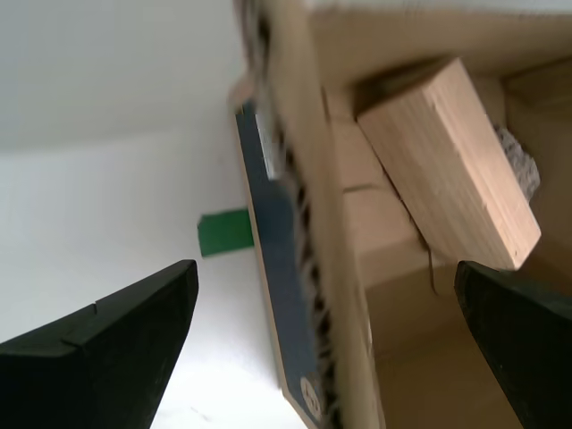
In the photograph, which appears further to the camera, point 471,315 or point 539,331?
point 471,315

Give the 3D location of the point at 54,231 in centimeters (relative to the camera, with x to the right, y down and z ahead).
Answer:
(-12.6, 0.7, 18.2)

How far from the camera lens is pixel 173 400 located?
213 mm

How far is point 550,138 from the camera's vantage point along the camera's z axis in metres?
0.27

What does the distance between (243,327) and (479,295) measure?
0.17 metres

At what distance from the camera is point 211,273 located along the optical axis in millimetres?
216

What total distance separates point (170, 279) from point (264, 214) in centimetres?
11.5

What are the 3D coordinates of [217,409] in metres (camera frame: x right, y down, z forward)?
(-0.049, 0.124, 0.225)

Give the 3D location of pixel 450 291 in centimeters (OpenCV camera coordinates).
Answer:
(12.9, 6.0, 28.6)

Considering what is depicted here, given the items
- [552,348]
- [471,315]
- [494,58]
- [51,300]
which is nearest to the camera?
[552,348]

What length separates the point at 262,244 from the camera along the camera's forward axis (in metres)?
0.22

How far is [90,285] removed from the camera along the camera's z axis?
19.1cm

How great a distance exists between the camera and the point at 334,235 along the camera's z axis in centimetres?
4.4

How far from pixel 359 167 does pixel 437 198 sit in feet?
0.18

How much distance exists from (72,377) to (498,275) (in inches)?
3.79

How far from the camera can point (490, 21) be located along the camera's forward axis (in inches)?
5.95

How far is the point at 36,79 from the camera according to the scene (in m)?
0.17

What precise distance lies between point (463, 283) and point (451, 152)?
12.0 cm

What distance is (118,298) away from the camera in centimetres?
7.6

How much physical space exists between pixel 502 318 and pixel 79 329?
0.09 metres

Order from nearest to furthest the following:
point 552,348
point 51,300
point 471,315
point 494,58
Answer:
point 552,348, point 471,315, point 51,300, point 494,58

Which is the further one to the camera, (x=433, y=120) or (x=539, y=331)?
(x=433, y=120)
